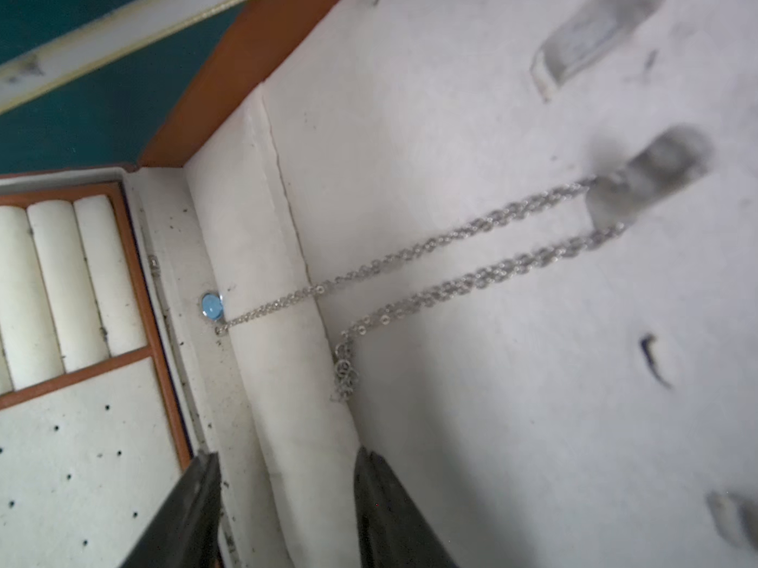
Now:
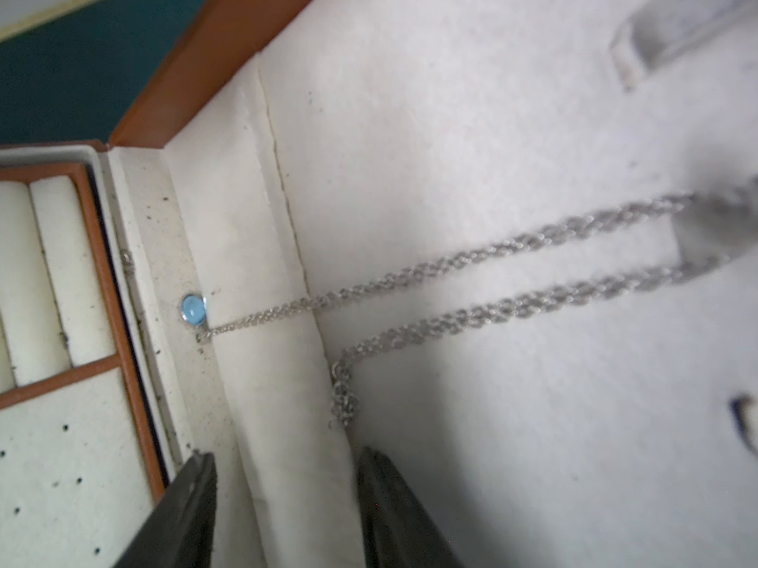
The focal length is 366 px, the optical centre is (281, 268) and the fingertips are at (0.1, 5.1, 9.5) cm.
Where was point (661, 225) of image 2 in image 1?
[577, 204]
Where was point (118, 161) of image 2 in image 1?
[145, 180]
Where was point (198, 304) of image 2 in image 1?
[215, 301]
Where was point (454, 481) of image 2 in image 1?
[438, 438]
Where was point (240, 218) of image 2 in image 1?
[250, 222]
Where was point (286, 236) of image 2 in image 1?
[290, 235]
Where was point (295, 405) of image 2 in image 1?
[302, 384]
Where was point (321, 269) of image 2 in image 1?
[320, 261]
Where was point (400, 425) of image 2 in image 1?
[391, 393]
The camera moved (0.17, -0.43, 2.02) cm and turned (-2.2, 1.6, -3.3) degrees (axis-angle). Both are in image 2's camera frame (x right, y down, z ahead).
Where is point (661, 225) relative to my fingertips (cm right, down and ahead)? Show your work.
In image 1: (577, 204)
Lens distortion: small
With the camera's turn undone = (577, 204) rotated by (2.2, -1.6, 3.3) degrees = (566, 208)
Parallax in x = 566 - 661 = -95 px
Pixels from centre = 566 - 281 = 285 px
Depth = (focal length * move right - pixels from centre * move ahead) / parallax = (366 * 0.17 - 285 * 2.02) / (-95) = (62.22 - 575.7) / (-95) = -513.48 / (-95) = 5.4 cm
Right of the camera = (x - centre x) * depth / focal length = (661 - 281) * 5.4 / 366 = 5.6 cm
Down from the camera = (y - centre y) * depth / focal length = (225 - 268) * 5.4 / 366 = -0.6 cm
Offset = (right, down, depth) - fingertips = (5.6, -0.6, 5.4) - (0.1, 5.1, 9.5) = (5.5, -5.7, -4.1) cm
Between the fingers? no
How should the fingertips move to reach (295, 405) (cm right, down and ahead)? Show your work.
In image 1: (302, 384)
Lens distortion: small
With the camera's turn undone = (302, 384) rotated by (2.2, -1.6, 3.3) degrees = (285, 369)
Parallax in y = 369 - 405 = -36 px
Pixels from centre = 369 - 268 = 101 px
Depth = (focal length * move down - pixels from centre * move ahead) / parallax = (366 * (-0.43) - 101 * 2.02) / (-36) = (-157.38 - 204.02) / (-36) = -361.4 / (-36) = 10.0 cm
Right of the camera: about 0.4 cm
Down from the camera: about 3.5 cm
Offset = (right, down, depth) - fingertips = (0.4, 3.5, 10.0) - (0.1, 5.1, 9.5) = (0.3, -1.6, 0.5) cm
Between the fingers? maybe
